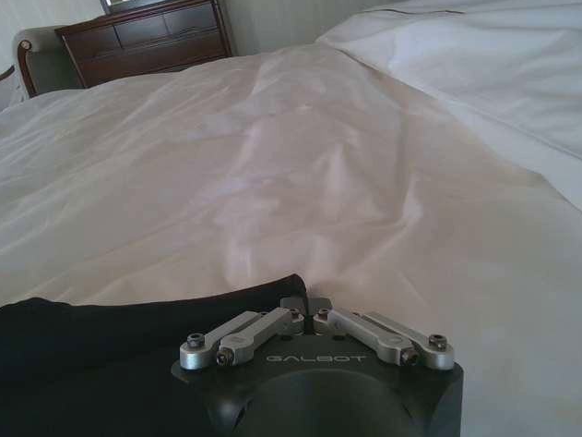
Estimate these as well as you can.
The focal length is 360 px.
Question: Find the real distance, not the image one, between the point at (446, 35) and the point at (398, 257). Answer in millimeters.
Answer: 386 millimeters

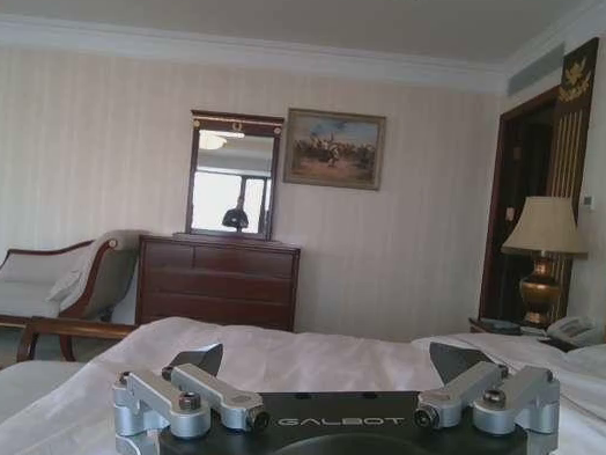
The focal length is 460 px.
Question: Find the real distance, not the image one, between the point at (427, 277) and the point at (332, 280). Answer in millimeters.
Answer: 783 millimeters

